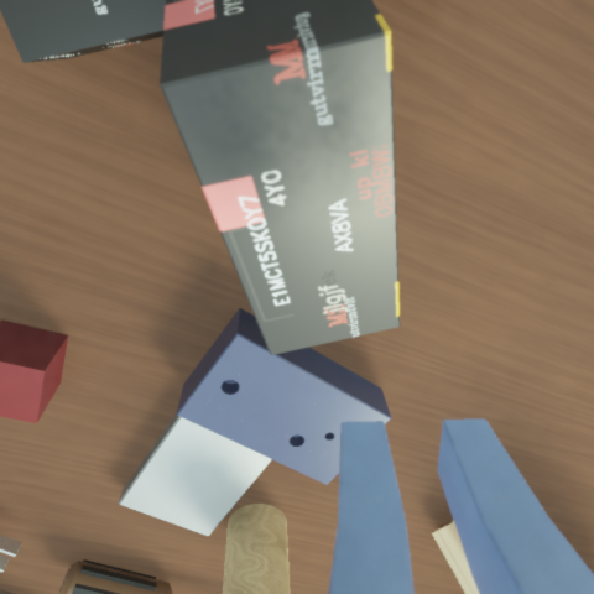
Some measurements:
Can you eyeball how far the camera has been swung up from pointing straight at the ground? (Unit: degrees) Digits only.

27

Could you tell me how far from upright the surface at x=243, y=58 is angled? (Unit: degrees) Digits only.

24

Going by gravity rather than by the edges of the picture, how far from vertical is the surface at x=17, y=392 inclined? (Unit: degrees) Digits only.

90

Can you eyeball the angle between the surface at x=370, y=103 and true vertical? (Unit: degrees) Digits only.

67

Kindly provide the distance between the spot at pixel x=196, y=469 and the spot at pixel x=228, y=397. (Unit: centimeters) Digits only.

5

